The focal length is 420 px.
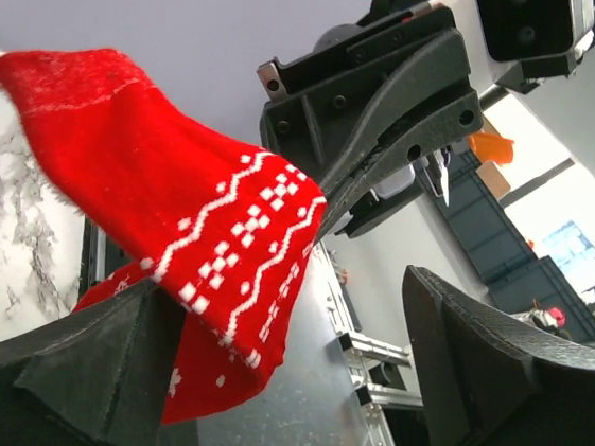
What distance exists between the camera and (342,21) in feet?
2.07

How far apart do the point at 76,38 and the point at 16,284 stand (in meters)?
0.34

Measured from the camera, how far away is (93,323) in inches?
3.62

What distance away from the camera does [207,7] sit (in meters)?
0.56

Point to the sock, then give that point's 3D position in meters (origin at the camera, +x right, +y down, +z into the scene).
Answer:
[172, 218], at (-0.034, -0.001, 0.114)

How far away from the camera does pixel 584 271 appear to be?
8.952 feet

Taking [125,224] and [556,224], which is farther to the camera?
[556,224]

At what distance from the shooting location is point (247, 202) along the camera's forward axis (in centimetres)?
12.4

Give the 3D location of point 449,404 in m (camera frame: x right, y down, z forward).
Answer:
(0.038, 0.045, 0.101)

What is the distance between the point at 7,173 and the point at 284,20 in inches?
16.17

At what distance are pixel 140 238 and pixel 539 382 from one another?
0.305 ft

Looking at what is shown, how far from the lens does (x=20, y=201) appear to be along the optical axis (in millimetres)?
463

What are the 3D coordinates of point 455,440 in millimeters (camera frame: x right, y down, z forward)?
(38, 52, 97)

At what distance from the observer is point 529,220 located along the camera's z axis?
2991mm

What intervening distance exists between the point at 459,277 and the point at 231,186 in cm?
319.6

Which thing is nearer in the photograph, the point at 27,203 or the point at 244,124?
the point at 27,203

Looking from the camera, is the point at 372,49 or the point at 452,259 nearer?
the point at 372,49

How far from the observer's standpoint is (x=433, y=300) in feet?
0.37
